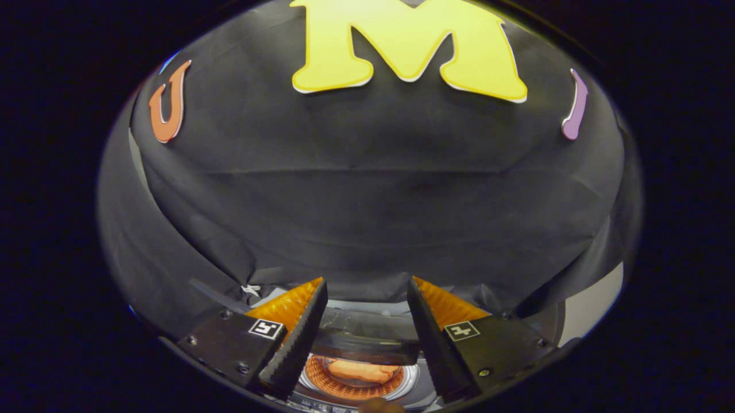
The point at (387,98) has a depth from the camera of 237 millimeters.
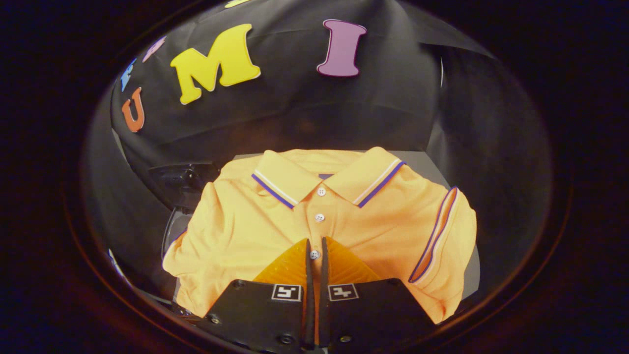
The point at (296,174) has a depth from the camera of 182 millimeters.
